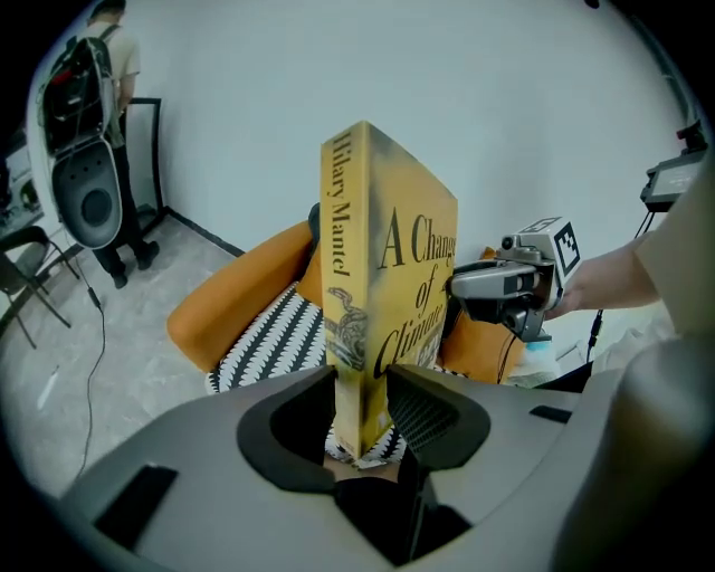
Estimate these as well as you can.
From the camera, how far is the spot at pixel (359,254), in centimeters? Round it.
7cm.
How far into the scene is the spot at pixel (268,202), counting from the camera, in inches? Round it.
27in.
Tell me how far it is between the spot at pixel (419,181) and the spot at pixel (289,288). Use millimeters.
570mm.
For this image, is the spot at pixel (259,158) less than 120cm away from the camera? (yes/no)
Yes.
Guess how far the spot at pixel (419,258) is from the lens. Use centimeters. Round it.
11cm.
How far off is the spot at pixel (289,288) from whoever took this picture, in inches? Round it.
23in.
